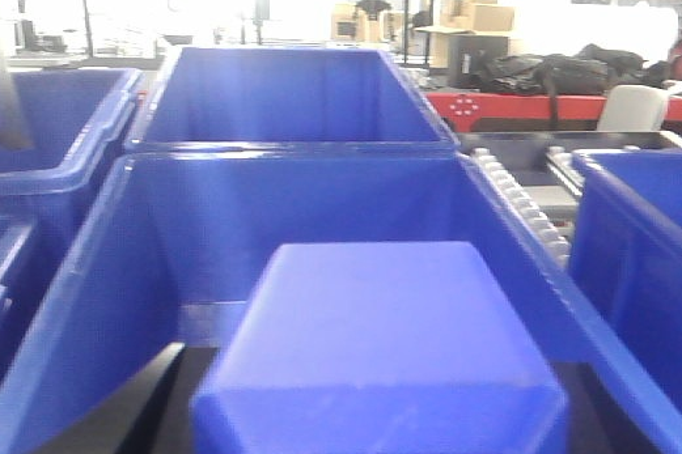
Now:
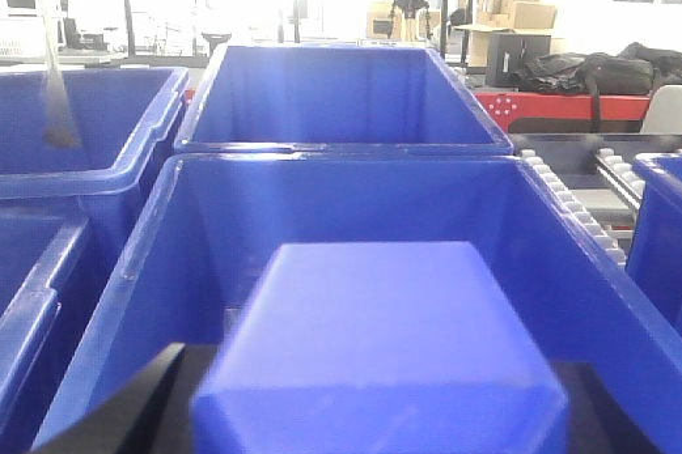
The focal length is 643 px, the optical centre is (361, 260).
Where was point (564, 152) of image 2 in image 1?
[517, 150]
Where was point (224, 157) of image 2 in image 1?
[176, 157]
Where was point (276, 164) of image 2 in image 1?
[228, 162]
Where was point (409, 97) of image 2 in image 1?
[364, 97]
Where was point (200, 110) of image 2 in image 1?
[153, 111]
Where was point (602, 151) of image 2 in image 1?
[552, 148]
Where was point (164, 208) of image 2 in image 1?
[114, 206]
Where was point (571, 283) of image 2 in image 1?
[509, 272]
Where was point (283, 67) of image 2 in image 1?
[238, 68]
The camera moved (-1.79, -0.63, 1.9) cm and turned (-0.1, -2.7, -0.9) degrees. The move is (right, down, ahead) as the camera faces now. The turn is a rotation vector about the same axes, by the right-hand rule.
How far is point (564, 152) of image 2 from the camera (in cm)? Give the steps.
In image 1: (517, 150)
Lens distortion: small
Without the rotation = (517, 150) rotated by (0.1, 2.7, 0.9) degrees = (551, 150)
Parallax in x = 551 - 564 = -13 px
Pixels from centre = 551 - 361 = 190 px
Depth = (focal length · move right - pixels from centre · move ahead) / parallax = (643 · (-1.79) - 190 · 1.9) / (-13) = (-1150.97 - 361) / (-13) = -1511.97 / (-13) = 116.3 cm
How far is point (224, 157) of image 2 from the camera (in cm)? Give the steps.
In image 1: (176, 157)
Lens distortion: small
Without the rotation = (176, 157) rotated by (0.1, 2.7, 0.9) degrees = (210, 154)
Parallax in x = 210 - 224 = -14 px
Pixels from centre = 210 - 361 = -151 px
Depth = (focal length · move right - pixels from centre · move ahead) / parallax = (643 · (-1.79) - (-151) · 1.9) / (-14) = (-1150.97 - (-286.9)) / (-14) = -864.07 / (-14) = 61.7 cm
